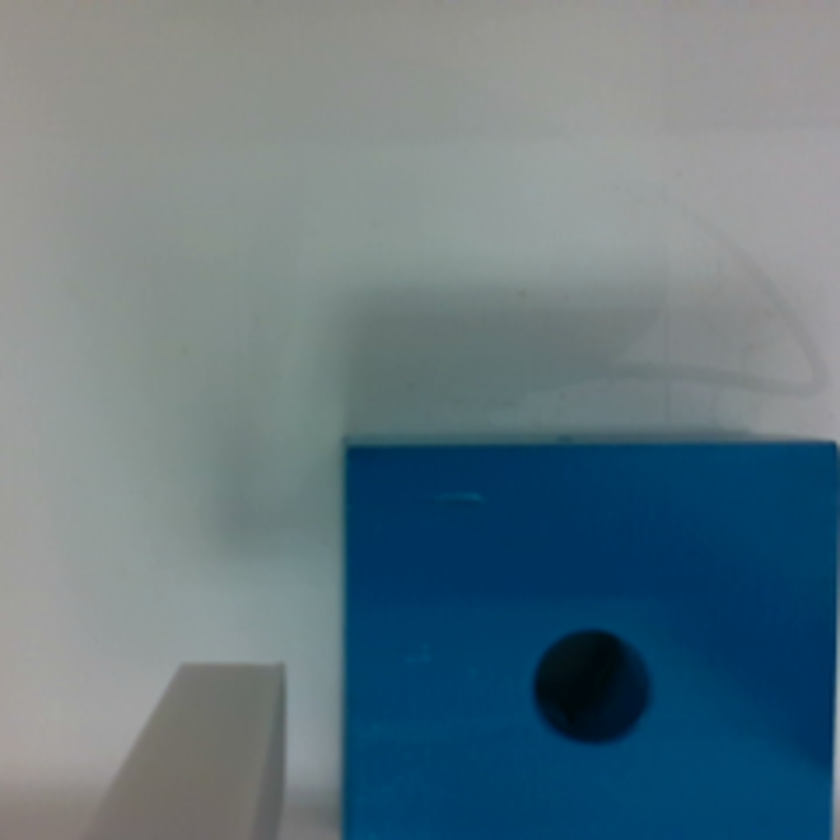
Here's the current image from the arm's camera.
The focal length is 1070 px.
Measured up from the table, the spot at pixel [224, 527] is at 0 millimeters.
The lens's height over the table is 178 millimeters.
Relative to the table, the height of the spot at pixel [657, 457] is 28 millimeters.
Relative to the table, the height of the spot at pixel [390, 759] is 27 millimeters.
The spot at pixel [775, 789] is 28 millimeters above the table.
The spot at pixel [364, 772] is 27 millimeters above the table.
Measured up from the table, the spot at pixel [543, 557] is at 28 millimeters.
